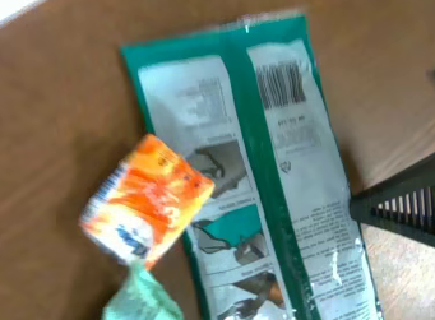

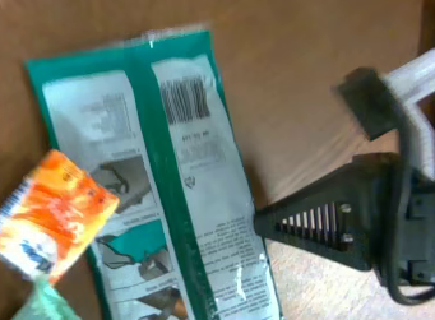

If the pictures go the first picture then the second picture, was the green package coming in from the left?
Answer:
No.
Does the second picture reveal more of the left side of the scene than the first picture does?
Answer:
No.
